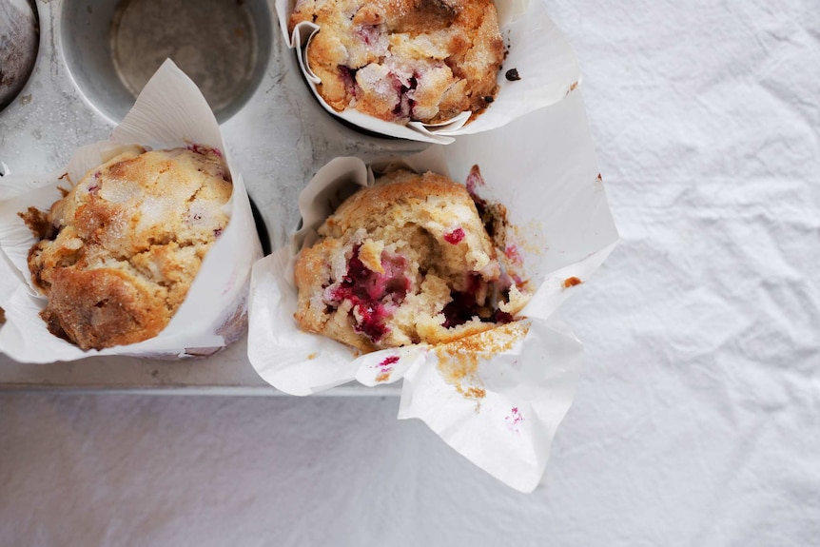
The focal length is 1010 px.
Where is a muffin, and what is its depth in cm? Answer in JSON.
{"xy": [404, 267], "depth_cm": 34.3}
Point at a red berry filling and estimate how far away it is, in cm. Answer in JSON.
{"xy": [372, 293], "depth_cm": 33.8}
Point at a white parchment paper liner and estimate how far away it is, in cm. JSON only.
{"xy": [548, 252], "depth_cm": 34.6}
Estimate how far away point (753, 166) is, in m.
0.425
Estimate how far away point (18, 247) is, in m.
0.341
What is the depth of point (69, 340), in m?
0.333
